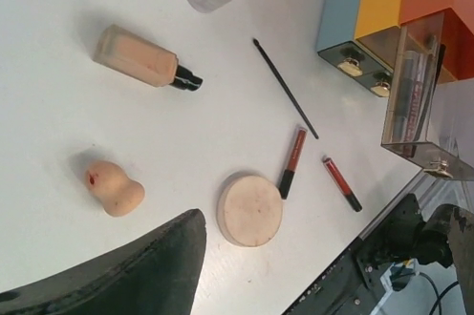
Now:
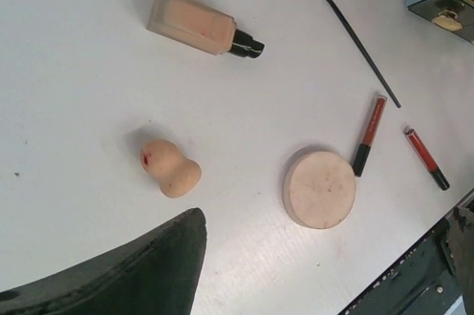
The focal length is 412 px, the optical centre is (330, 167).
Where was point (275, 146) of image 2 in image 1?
[210, 171]
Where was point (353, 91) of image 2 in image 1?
[277, 123]
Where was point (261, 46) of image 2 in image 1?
[199, 80]
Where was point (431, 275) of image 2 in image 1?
[349, 289]
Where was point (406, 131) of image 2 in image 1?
[324, 159]
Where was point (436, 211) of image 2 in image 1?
[351, 230]
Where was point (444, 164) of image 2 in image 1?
[357, 189]
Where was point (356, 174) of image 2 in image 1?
[283, 196]
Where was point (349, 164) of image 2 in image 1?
[276, 188]
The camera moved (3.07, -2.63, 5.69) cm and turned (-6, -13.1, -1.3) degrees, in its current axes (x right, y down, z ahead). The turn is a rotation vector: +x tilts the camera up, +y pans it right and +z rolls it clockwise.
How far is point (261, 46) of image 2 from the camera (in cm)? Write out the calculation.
Same point in image 1: (199, 80)
Lens distortion: small
With the camera's turn undone = (199, 80) rotated by (6, 13.1, 1.3) degrees = (298, 37)
Disparity in x = 298 − 261 = 37 px
Pixels from centre = 298 − 330 = -32 px
Depth = (focal length × move right − pixels from centre × move ahead) ÷ disparity = (412 × 3.07 − (-32) × 5.69) ÷ 37 = (1264.84 − (-182.08)) ÷ 37 = 1446.92 ÷ 37 = 39.1 cm
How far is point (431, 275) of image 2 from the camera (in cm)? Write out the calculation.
Same point in image 1: (349, 289)
Lens distortion: small
With the camera's turn undone = (349, 289) rotated by (6, 13.1, 1.3) degrees = (442, 248)
Disparity in y = 248 − 275 = -27 px
Pixels from centre = 248 − 167 = 81 px
Depth = (focal length × move down − pixels from centre × move ahead) ÷ disparity = (412 × (-2.63) − 81 × 5.69) ÷ (-27) = (-1083.56 − 460.89) ÷ (-27) = -1544.45 ÷ (-27) = 57.2 cm
